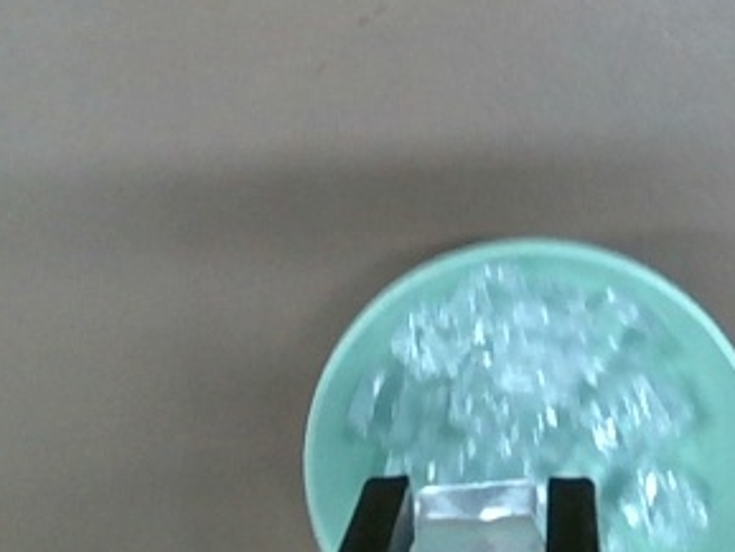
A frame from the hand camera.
Prompt: Where in the image can you see the bowl? If something is missing from the image, reply 'n/a'.
Response: (336,398)

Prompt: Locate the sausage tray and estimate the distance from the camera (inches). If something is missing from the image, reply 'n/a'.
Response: n/a

